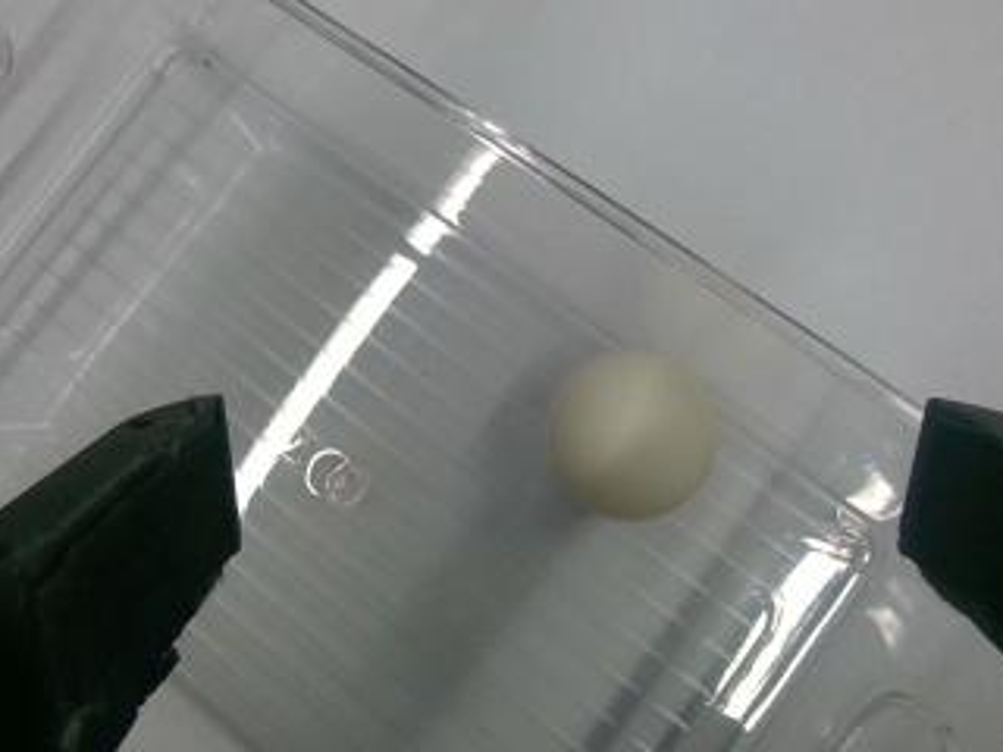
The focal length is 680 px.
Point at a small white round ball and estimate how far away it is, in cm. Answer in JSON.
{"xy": [634, 433], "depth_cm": 15.3}
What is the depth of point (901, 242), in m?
0.187
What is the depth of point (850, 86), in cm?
19.4
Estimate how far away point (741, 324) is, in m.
0.188
